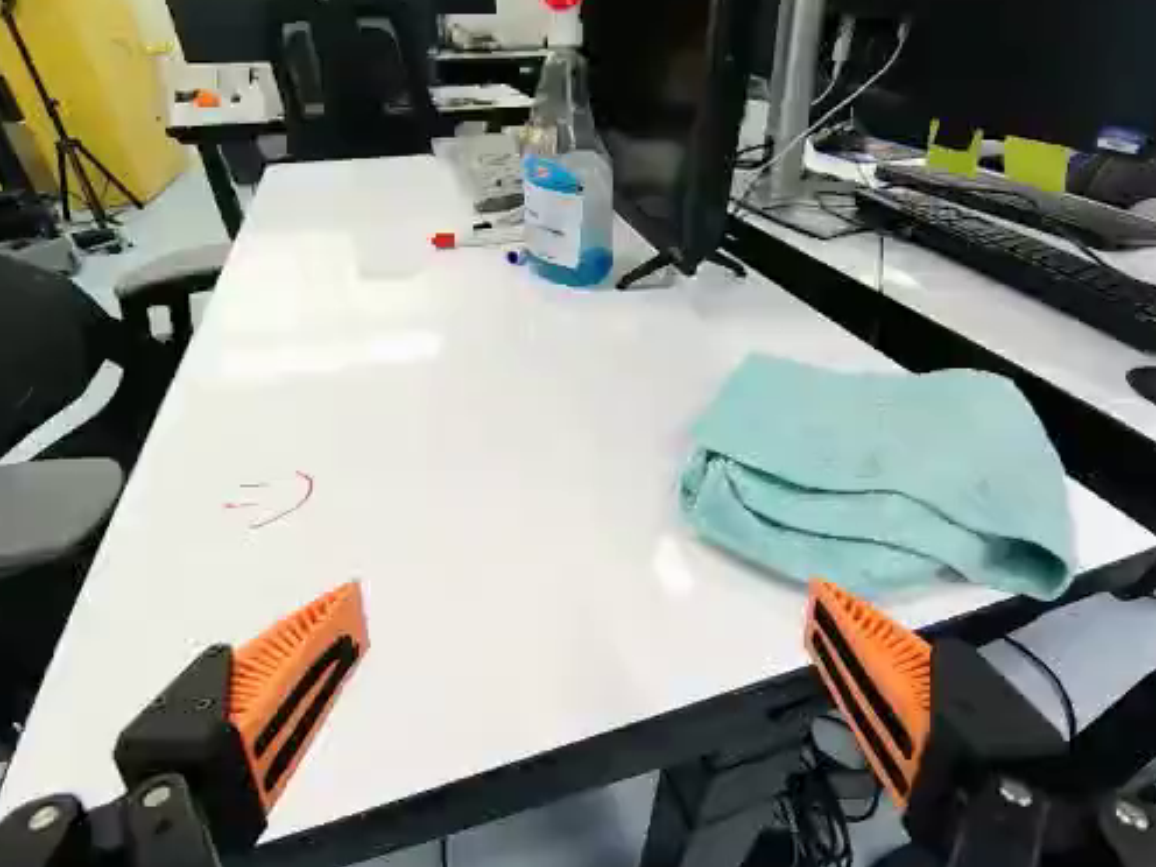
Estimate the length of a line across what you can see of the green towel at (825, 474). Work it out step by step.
Real size ≈ 22.0 cm
Edges: (684, 465), (1066, 492)
Size in the image = √((1066 - 684)² + (492 - 465)²) = 383 px
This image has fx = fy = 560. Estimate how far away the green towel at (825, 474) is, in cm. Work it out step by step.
Depth = focal length · real size / size in the image = 560 · 22.0 / 383 = 32.2 cm
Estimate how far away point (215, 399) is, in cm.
43.5
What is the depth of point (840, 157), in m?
1.081
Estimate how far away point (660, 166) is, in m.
0.546
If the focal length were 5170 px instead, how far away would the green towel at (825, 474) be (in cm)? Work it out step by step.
Depth = focal length · real size / size in the image = 5170 · 22.0 / 383 = 297.0 cm
